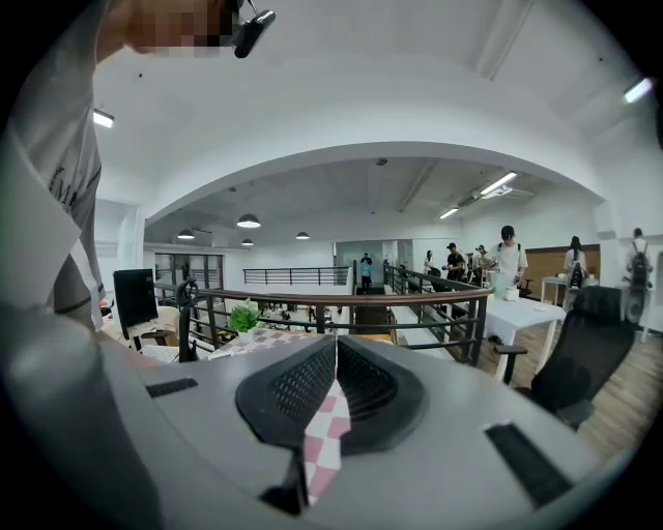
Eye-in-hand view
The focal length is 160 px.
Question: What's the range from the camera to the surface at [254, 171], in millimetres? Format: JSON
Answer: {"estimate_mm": 1270}

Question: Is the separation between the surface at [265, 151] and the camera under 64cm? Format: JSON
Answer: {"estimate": false}

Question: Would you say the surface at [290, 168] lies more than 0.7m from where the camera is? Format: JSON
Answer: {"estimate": true}

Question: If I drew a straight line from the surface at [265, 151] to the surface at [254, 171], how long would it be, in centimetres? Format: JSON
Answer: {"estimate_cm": 22}

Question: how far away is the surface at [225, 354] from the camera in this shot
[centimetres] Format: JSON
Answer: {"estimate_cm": 68}

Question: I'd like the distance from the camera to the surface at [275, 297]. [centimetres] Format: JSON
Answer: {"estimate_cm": 121}

